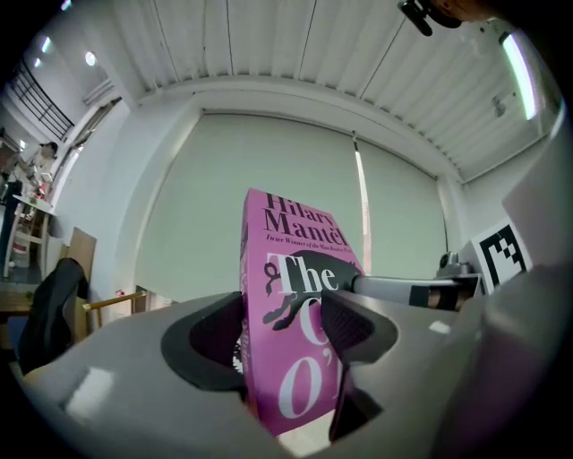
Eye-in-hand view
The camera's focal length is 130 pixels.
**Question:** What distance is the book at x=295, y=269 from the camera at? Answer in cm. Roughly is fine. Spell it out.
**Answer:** eleven centimetres

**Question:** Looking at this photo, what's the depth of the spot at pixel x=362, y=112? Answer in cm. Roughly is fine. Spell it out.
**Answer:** one hundred nine centimetres

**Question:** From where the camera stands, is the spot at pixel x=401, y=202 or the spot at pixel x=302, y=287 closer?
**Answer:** the spot at pixel x=302, y=287

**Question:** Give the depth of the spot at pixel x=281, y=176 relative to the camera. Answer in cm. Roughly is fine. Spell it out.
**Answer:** one hundred three centimetres

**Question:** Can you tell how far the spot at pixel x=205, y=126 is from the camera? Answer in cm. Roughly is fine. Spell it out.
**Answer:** one hundred nine centimetres

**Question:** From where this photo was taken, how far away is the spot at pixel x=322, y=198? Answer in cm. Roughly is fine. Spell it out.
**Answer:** one hundred two centimetres

